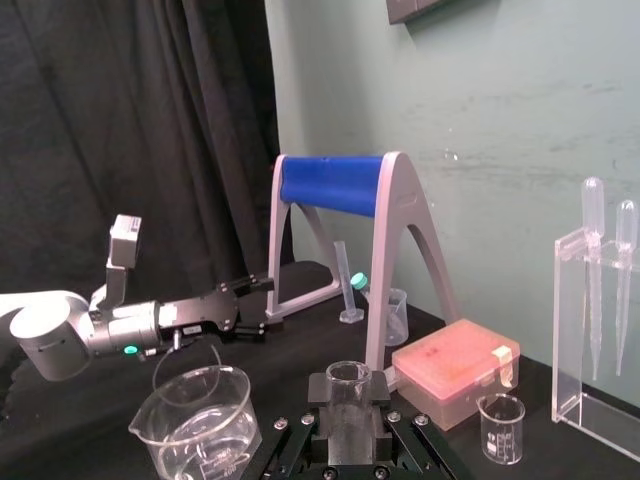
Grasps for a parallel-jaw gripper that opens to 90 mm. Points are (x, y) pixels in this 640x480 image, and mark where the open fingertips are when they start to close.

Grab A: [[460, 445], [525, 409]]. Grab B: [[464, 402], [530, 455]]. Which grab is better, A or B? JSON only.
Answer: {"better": "A", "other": "blocked"}

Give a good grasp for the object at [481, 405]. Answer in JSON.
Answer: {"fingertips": [[466, 428], [538, 437]]}

